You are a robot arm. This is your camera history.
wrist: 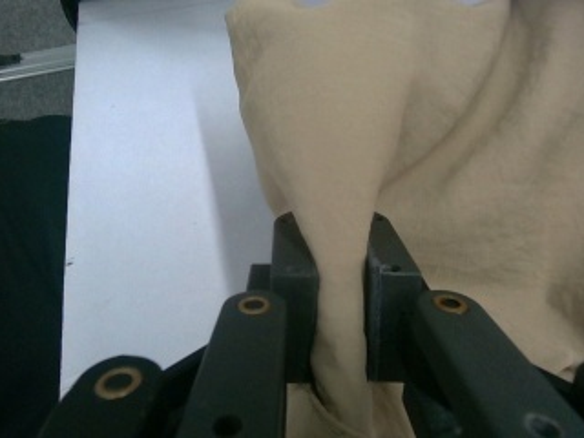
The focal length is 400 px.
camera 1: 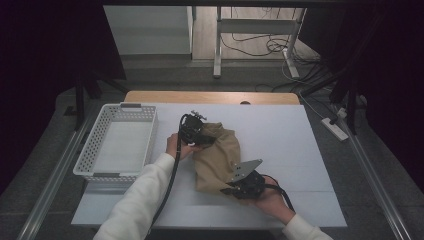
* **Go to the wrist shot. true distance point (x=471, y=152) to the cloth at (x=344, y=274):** 8.7 centimetres.
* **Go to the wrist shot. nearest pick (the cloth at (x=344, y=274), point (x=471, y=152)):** The cloth at (x=344, y=274).
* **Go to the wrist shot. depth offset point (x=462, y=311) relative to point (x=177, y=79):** -13.3 centimetres.
